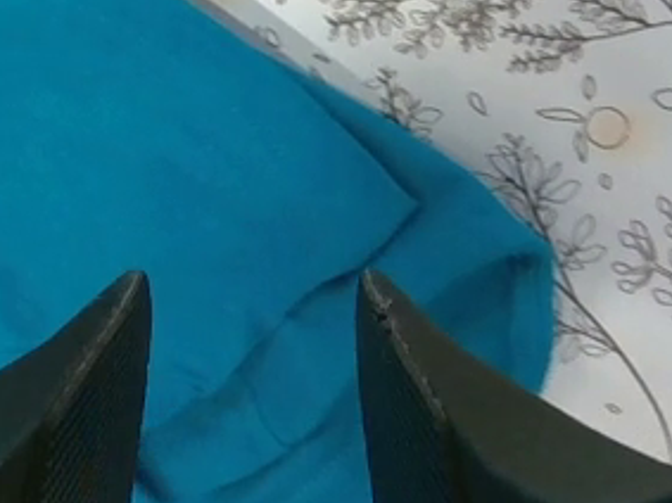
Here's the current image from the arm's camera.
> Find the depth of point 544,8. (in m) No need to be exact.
0.20 metres.
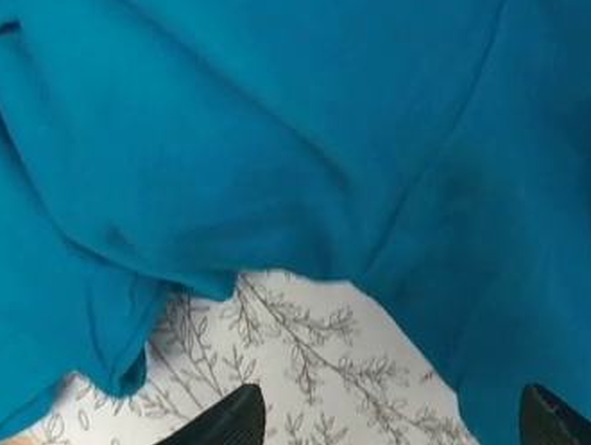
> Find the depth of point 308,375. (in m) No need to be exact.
0.22 metres.
